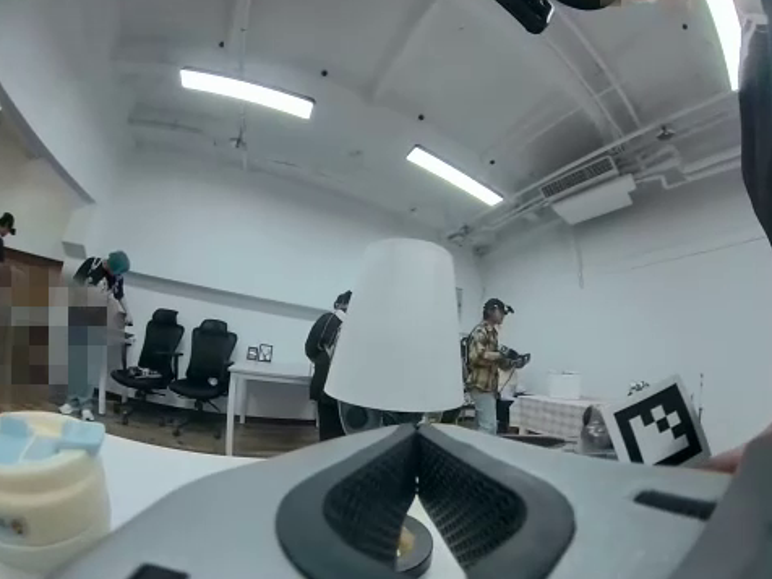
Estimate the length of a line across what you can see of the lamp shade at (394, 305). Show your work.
Actual size ≈ 17.1 cm
Edge pixels: (394, 239), (394, 411)
Apparent size = 411 − 239 = 172 px
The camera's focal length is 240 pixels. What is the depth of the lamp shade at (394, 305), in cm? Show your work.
Distance from the camera = focal length × actual size / apparent size = 240 × 17.1 / 172 = 23.9 cm
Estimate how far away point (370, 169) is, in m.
2.851
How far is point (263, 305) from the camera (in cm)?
262.6
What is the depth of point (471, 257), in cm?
430.1
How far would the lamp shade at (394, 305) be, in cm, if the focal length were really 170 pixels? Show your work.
Distance from the camera = focal length × actual size / apparent size = 170 × 17.1 / 172 = 16.9 cm
